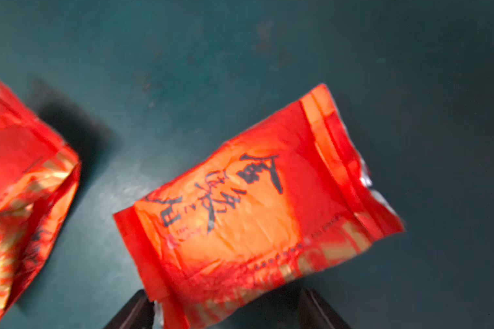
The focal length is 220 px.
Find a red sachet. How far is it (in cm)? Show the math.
Pixel: (230, 216)
Opposite edges: (142, 279), (361, 158)
Apparent size = sqrt((361 - 142)^2 + (279 - 158)^2) = 250 px
Physical size: about 9.1 cm
Distance = focal length * physical size / apparent size = 220 * 9.1 / 250 = 8.0 cm
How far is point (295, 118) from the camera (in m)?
0.080
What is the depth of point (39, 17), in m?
0.120
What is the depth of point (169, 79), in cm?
10.9
